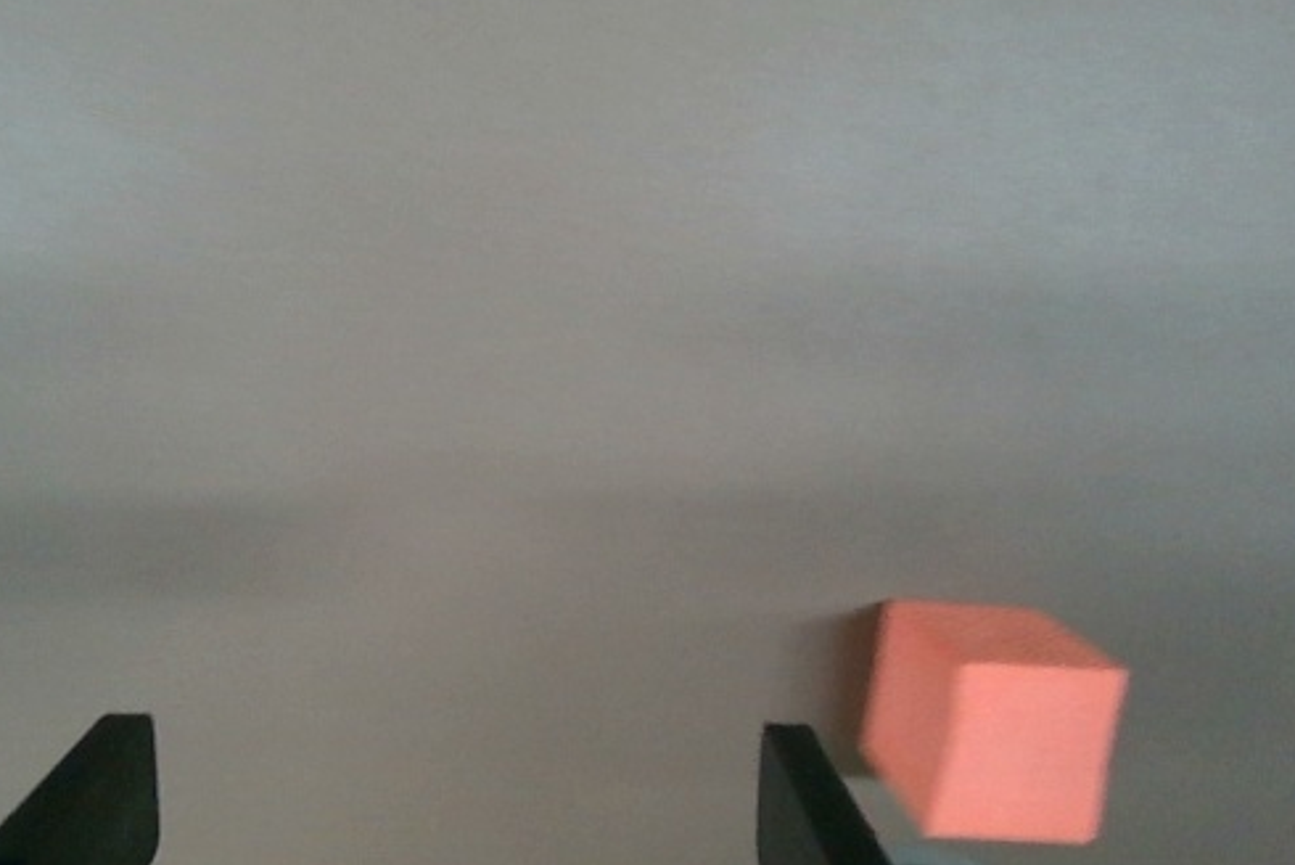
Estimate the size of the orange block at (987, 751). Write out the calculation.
Real size ≈ 8.5 cm
Edges: (975, 838), (1009, 607)
Size in pixels = √((1009 - 975)² + (838 - 607)²) = 233 px
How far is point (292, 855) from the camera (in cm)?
39.5
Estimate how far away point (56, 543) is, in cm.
37.1
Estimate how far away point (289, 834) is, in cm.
39.3
